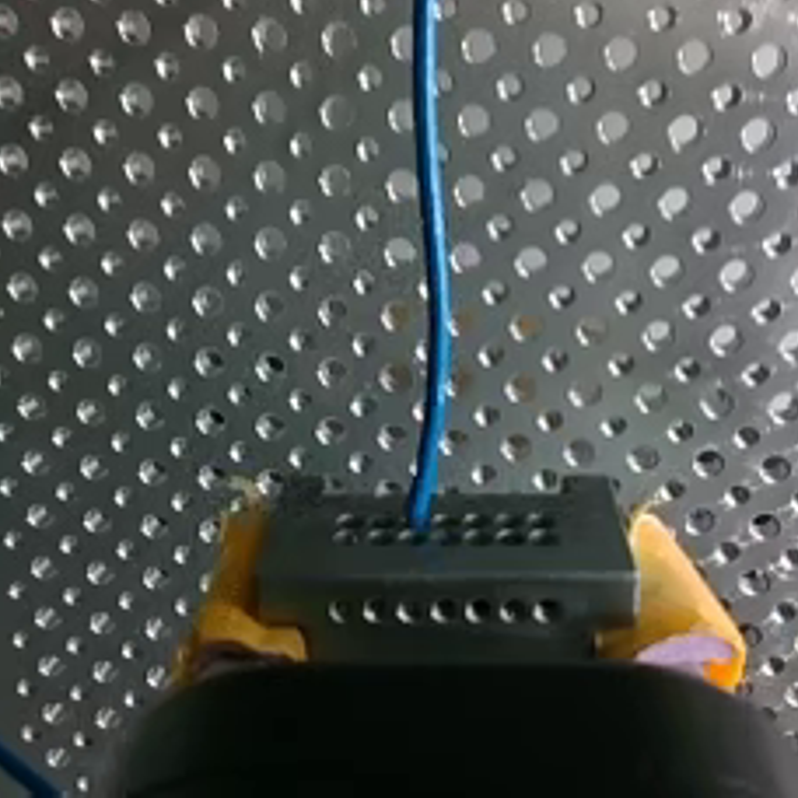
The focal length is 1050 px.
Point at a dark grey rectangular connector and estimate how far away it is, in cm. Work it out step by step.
Pixel: (502, 586)
Edges: (257, 568), (631, 568)
Apparent span = 631 − 257 = 374 px
Real span ≈ 4.1 cm
Depth = focal length × real span ÷ apparent span = 1050 × 4.1 ÷ 374 = 11.5 cm
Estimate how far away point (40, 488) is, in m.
0.359
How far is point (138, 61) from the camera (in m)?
0.309
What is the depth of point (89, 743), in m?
0.394
